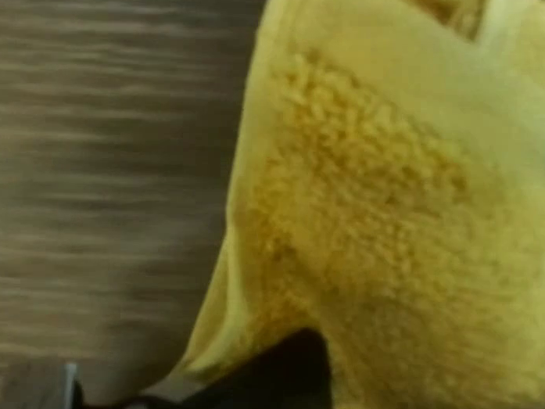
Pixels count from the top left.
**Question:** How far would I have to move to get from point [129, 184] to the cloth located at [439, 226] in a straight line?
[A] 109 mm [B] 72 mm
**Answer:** [B] 72 mm

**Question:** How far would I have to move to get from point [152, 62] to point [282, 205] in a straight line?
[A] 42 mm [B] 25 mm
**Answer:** [A] 42 mm

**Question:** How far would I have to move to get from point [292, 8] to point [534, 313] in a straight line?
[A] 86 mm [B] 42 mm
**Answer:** [A] 86 mm

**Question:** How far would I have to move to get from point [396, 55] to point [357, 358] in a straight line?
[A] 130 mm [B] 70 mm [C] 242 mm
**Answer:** [B] 70 mm

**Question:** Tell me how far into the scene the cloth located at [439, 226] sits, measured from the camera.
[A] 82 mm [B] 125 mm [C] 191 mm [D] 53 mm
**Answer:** [B] 125 mm

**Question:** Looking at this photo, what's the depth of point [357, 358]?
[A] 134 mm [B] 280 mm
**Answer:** [A] 134 mm

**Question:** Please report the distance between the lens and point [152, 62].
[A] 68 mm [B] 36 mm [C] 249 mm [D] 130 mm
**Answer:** [D] 130 mm

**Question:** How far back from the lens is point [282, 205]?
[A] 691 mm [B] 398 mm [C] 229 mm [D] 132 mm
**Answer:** [D] 132 mm

